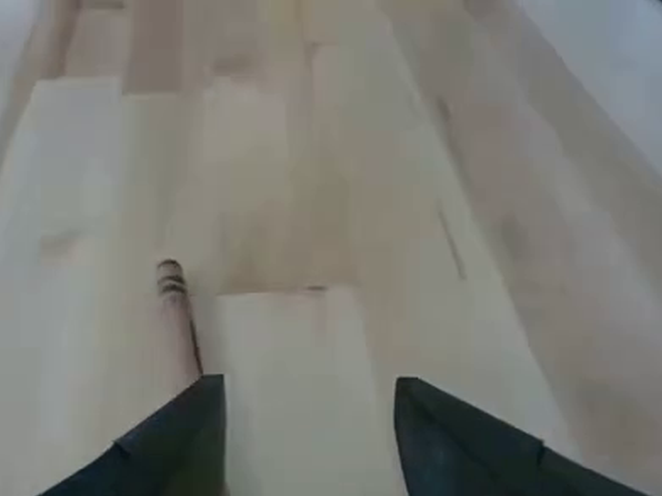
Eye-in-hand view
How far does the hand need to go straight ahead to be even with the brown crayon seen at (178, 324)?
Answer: 2.3 in
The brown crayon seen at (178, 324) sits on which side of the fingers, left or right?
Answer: left
